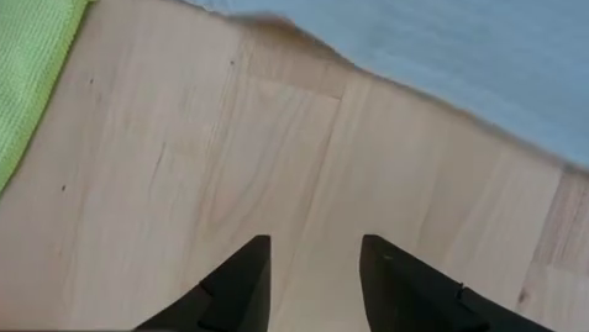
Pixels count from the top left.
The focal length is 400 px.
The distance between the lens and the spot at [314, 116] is 16.6 cm.
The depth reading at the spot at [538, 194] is 16.4 cm.
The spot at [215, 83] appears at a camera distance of 16.7 cm.
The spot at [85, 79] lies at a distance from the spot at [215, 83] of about 5.6 cm.
